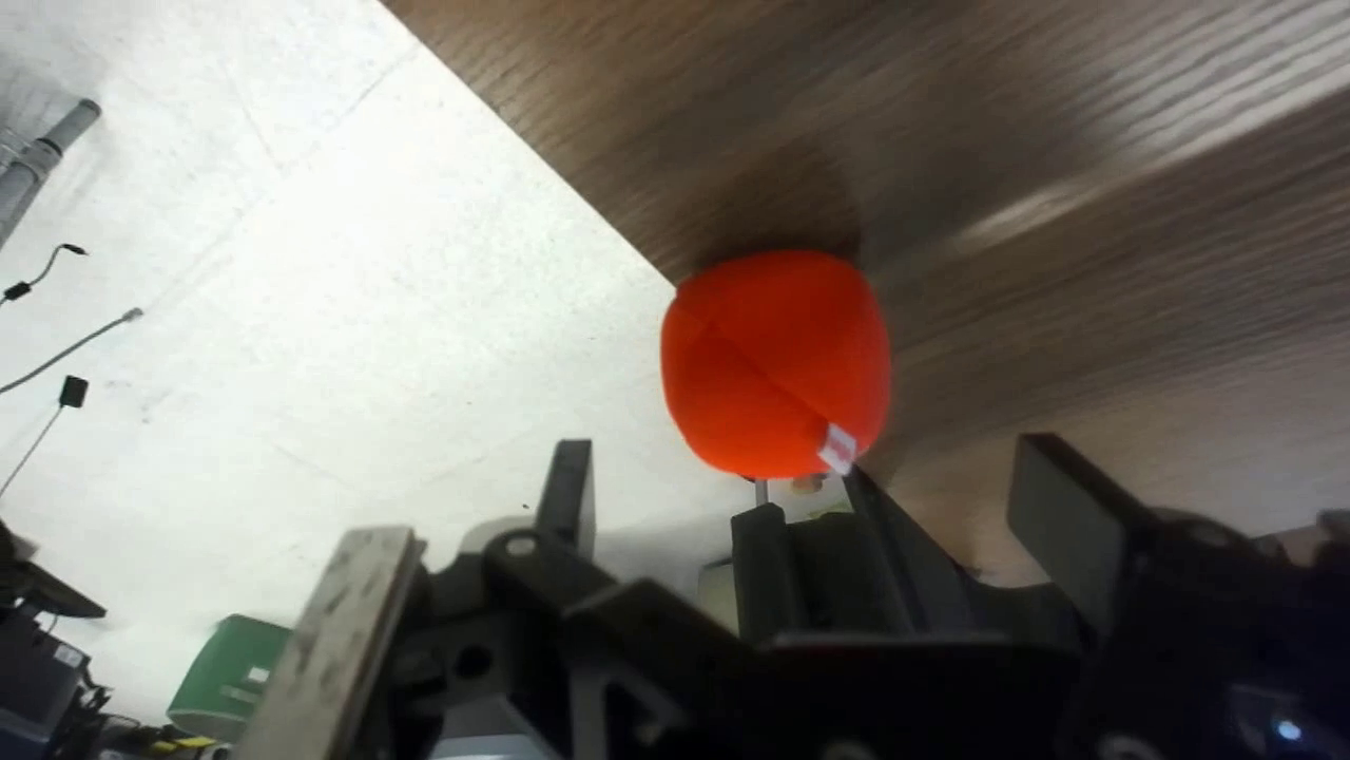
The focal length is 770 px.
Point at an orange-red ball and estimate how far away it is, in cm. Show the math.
Position in the image: (770, 359)
Opposite edges: (661, 375), (889, 356)
Apparent span = √((889 - 661)² + (375 - 356)²) = 229 px
Actual span ≈ 4.9 cm
Distance = focal length · actual span / apparent span = 770 · 4.9 / 229 = 16.5 cm
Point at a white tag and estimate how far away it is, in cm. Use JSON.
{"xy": [840, 447], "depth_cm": 15.7}
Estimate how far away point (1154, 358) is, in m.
0.195
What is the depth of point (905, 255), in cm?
17.9
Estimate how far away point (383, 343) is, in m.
1.348
